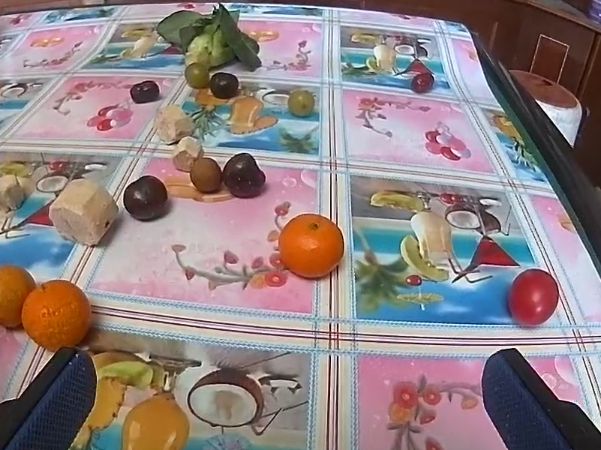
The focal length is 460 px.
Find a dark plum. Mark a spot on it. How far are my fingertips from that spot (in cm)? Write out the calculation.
Where the fingertips would meet: at (289, 344), depth ≈ 12.9 cm
Dark plum: at (145, 196), depth ≈ 27.1 cm
Ahead = object depth - fingertip depth = 27.1 - 12.9 = 14.2 cm
Right of the fingertips ≈ -8.6 cm
Down from the fingertips ≈ -4.9 cm
Straight-line distance = √(ahead² + right² + down²) = √(14.2² + (-8.6)² + (-4.9)²) = 17.3 cm
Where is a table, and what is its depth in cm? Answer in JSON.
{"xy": [440, 331], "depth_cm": 22.7}
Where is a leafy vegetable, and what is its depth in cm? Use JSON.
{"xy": [215, 39], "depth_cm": 44.6}
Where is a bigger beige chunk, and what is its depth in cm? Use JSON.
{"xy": [84, 211], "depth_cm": 24.0}
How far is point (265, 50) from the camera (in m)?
0.51
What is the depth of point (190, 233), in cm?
27.5
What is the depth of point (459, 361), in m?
0.21
